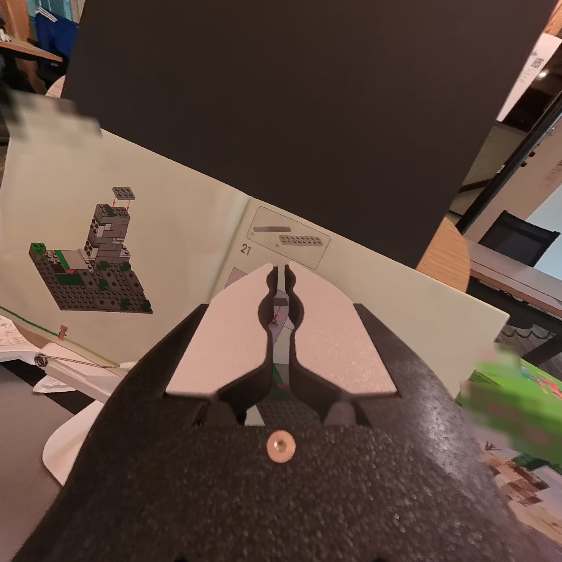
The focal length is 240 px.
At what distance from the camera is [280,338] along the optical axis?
164 mm

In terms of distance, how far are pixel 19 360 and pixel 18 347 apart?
0.054 m

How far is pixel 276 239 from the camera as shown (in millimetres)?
156

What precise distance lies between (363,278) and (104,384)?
0.214 meters

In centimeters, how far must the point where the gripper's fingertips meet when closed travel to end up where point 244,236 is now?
3.9

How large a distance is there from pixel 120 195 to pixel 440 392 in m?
0.218

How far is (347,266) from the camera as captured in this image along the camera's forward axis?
0.502 feet

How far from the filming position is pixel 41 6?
4.077 m

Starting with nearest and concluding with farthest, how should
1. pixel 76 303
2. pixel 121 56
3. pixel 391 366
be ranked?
pixel 391 366, pixel 121 56, pixel 76 303

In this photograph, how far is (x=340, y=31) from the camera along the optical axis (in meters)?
0.145

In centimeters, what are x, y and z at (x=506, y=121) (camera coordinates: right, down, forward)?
(466.5, -330.7, 488.4)

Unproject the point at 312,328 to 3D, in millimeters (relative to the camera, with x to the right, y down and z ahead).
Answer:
(11, 17, 84)

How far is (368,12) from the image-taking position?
142mm

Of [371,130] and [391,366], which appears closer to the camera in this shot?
[391,366]

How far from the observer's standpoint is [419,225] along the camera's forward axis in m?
0.153

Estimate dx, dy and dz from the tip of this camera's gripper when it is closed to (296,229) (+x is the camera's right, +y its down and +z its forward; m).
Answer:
(0.010, -0.025, 0.009)

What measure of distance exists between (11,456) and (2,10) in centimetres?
479.6

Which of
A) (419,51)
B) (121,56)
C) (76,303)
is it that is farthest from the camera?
(76,303)

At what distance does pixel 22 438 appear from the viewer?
0.274 meters

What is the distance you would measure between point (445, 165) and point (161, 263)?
0.204 metres

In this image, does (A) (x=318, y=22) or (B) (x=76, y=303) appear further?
(B) (x=76, y=303)

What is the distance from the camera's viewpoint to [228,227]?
0.164 meters

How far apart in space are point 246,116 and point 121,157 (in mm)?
95

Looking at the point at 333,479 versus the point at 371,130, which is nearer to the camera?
the point at 333,479

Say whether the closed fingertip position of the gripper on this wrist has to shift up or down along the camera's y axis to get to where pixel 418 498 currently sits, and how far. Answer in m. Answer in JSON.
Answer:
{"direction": "down", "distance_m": 0.048}

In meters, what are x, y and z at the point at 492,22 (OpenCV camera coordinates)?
(0.123, -0.150, 0.137)

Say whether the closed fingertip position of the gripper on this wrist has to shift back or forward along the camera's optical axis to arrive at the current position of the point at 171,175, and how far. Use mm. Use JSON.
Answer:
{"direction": "forward", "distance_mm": 21}
